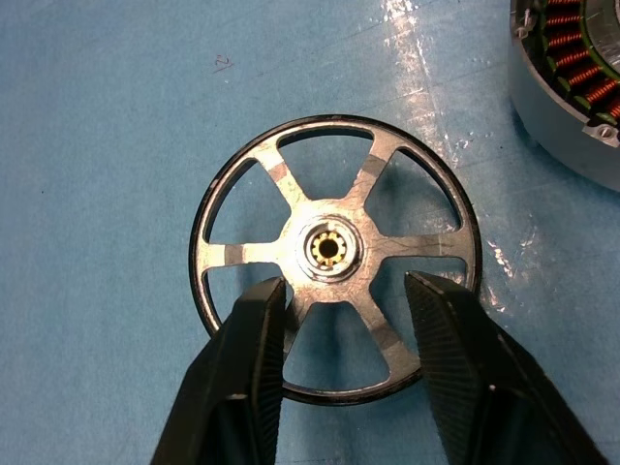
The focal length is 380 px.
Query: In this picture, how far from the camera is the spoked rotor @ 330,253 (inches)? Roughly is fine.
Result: 4 in
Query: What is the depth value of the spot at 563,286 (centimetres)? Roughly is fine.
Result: 11 cm
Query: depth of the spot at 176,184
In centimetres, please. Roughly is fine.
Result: 17 cm
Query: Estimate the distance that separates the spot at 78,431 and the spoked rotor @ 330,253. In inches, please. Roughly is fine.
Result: 5 in
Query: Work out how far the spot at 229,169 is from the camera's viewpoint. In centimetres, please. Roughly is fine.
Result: 13 cm
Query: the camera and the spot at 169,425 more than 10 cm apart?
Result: Nope
